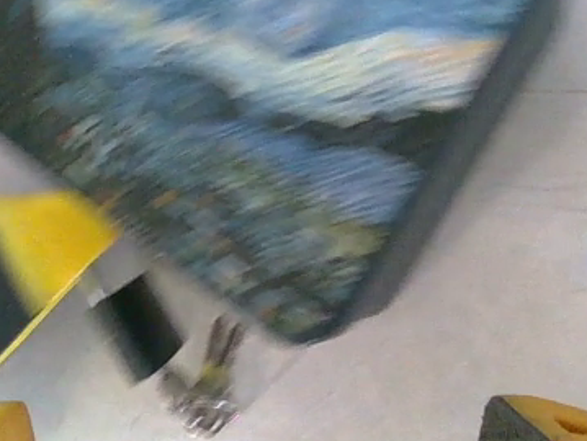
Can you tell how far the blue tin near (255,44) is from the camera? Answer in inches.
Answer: It's about 6.0 inches away.
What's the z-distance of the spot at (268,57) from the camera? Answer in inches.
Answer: Somewhere near 6.0 inches.
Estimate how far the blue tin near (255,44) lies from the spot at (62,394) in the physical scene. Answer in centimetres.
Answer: I'd say 16.7 centimetres.
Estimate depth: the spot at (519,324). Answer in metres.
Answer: 0.201 metres from the camera.
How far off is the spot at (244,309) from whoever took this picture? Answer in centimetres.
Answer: About 14.8 centimetres from the camera.
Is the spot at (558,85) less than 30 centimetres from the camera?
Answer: yes
